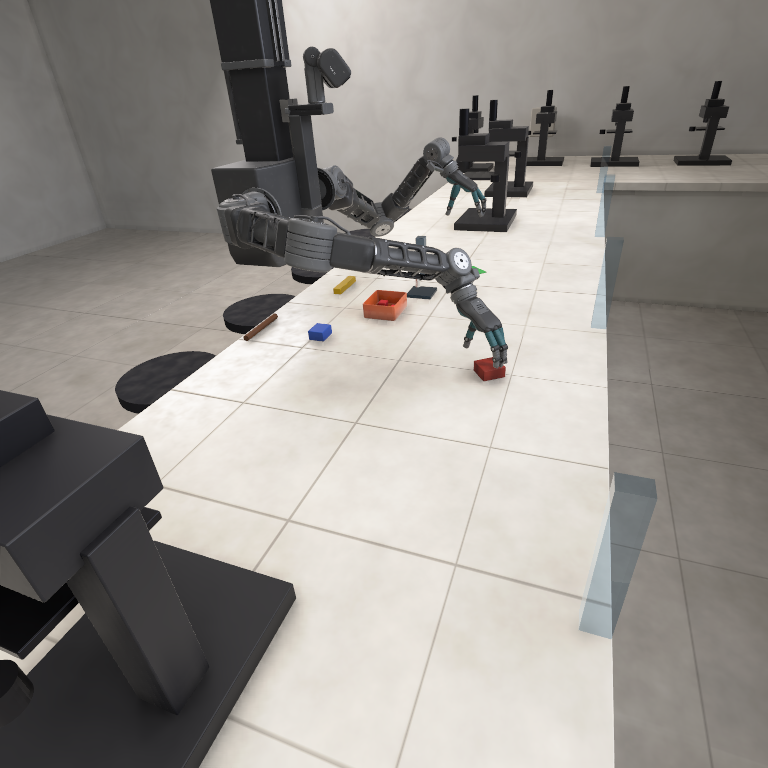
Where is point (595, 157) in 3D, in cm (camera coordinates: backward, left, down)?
(-394.1, -170.6, -182.7)

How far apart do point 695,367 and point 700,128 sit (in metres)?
1.995

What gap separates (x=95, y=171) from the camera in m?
6.237

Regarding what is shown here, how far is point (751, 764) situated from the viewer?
1202 mm

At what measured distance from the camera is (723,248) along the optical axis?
3220 mm

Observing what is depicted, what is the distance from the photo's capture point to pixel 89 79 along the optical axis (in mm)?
5597

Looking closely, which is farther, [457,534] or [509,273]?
[509,273]

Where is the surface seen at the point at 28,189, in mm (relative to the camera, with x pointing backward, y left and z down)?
(-5654, 4115, -2251)

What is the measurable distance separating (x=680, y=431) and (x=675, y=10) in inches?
131.60

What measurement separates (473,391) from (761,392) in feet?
7.235

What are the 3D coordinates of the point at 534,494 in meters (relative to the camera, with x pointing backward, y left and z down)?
(-0.882, -0.272, 0.199)

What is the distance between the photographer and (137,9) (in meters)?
4.996

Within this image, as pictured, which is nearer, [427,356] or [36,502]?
[36,502]

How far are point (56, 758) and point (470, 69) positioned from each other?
16.374 feet

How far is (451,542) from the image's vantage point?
2.628 feet

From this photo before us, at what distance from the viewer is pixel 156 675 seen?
1.718 feet

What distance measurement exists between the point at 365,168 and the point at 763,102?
3331mm

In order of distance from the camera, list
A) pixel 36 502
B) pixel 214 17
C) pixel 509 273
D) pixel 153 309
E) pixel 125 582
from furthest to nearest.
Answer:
pixel 153 309 > pixel 509 273 > pixel 214 17 > pixel 125 582 > pixel 36 502

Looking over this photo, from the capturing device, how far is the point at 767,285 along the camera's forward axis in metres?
3.240

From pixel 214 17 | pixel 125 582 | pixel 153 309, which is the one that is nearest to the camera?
pixel 125 582

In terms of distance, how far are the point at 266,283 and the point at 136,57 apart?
3193 mm

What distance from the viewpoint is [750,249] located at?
124.83 inches

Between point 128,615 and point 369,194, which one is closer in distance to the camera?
point 128,615
